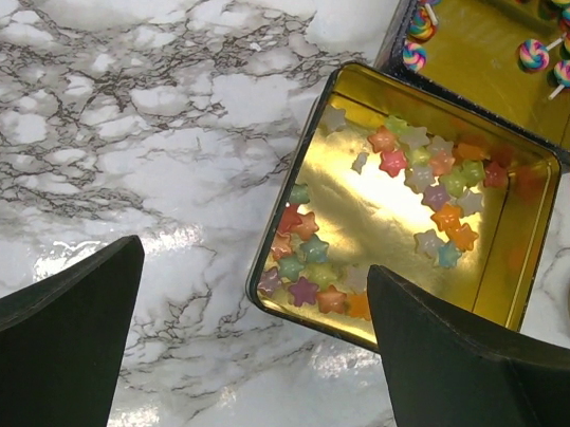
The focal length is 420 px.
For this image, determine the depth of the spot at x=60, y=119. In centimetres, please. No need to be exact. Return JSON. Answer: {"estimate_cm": 28}
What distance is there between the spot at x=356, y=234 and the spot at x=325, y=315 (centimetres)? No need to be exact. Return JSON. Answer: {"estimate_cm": 6}
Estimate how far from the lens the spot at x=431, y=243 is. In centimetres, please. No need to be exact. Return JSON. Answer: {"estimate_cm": 32}
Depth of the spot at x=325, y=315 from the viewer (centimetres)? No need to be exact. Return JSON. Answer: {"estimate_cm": 29}
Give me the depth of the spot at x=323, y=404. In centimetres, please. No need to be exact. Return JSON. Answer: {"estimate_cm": 29}
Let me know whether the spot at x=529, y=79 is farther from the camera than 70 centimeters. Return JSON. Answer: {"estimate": false}
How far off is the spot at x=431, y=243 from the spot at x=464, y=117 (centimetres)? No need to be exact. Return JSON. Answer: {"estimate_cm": 9}
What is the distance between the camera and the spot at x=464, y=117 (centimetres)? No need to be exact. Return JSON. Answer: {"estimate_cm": 29}
